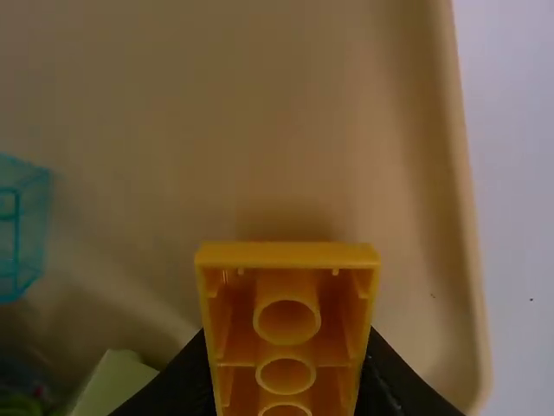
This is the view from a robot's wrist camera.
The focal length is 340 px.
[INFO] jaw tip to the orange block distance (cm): 3
